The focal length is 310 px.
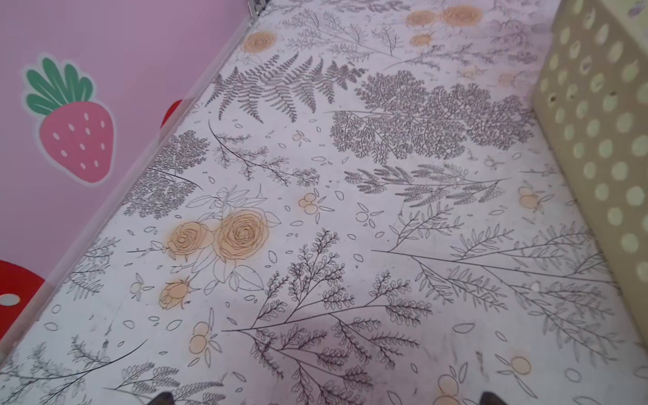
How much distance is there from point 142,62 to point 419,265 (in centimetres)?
32.8

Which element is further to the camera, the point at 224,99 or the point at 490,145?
the point at 224,99

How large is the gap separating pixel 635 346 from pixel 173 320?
247 millimetres

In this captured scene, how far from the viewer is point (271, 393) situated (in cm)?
15.2

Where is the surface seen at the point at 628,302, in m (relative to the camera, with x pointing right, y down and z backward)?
(0.152, 0.047, -0.145)

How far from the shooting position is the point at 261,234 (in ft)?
0.692

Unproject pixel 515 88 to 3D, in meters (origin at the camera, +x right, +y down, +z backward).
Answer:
(0.153, -0.083, -0.251)

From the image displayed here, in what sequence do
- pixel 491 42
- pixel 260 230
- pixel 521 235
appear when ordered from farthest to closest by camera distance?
pixel 491 42
pixel 260 230
pixel 521 235

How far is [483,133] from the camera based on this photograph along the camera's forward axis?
230mm

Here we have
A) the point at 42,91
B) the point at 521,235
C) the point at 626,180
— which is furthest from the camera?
the point at 42,91

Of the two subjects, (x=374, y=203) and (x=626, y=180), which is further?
(x=374, y=203)

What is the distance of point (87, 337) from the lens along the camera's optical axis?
18.6 cm

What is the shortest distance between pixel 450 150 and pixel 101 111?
309 millimetres

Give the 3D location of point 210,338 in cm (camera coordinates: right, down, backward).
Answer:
(-6.7, 7.6, -17.4)

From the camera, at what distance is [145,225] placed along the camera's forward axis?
0.232 meters

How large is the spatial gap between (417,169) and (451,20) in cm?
19.3

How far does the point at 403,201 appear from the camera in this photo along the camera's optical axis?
0.208m

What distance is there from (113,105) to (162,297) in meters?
0.204

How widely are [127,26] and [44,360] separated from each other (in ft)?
0.913

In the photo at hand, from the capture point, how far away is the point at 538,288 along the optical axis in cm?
15.9

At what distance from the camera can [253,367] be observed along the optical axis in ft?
0.528

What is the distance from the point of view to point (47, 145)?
0.838 ft

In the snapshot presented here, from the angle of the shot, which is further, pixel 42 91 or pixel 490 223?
pixel 42 91
